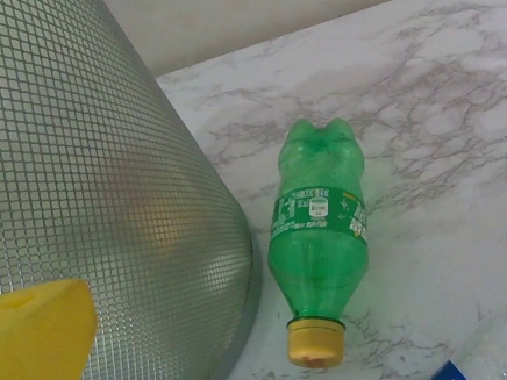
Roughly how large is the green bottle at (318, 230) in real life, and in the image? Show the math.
Real size ≈ 15.1 cm
Edges: (318, 128), (318, 367)
Size in pixels = 367 − 128 = 239 px
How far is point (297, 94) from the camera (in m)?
0.446
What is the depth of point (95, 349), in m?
0.205
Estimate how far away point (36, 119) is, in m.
0.167
